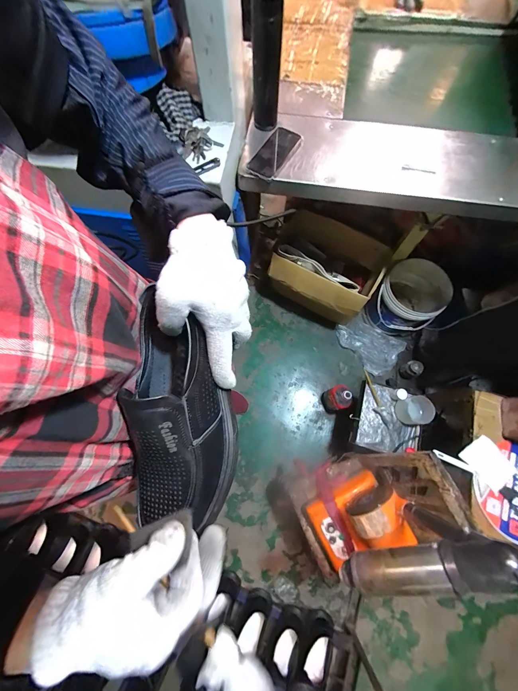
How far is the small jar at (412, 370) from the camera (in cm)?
119.7
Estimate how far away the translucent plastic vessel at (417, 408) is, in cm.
93.3
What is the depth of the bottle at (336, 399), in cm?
112.2
